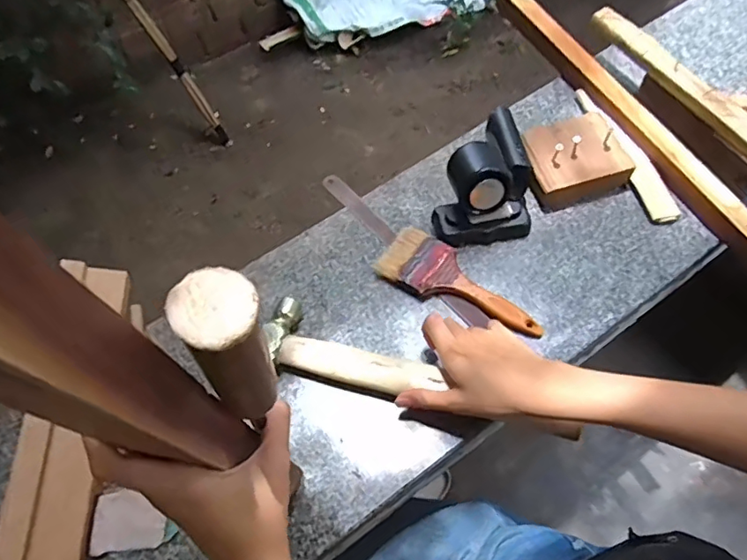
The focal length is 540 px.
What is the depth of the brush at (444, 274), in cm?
58.1
